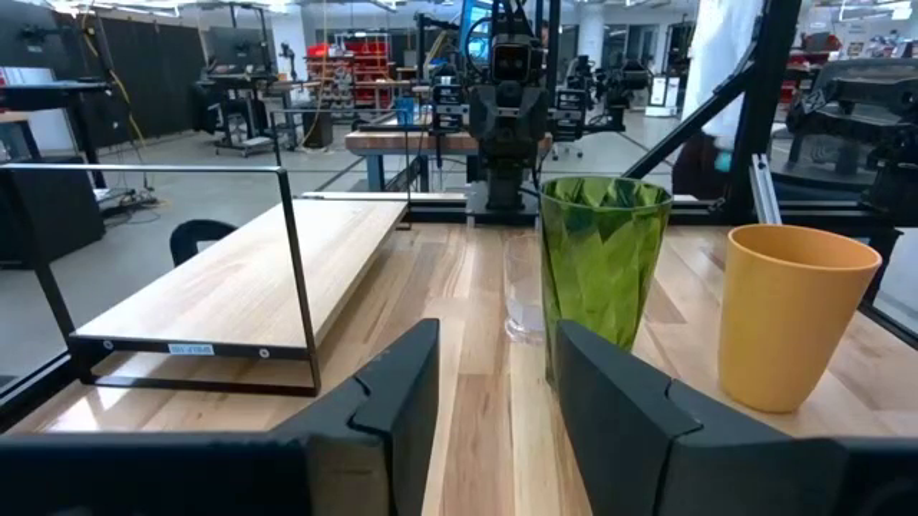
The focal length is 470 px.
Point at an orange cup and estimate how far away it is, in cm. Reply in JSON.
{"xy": [801, 270], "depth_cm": 28.3}
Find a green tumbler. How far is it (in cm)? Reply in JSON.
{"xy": [604, 212], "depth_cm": 28.3}
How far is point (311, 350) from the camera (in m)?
0.354
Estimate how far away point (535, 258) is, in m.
0.625
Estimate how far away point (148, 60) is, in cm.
443.4
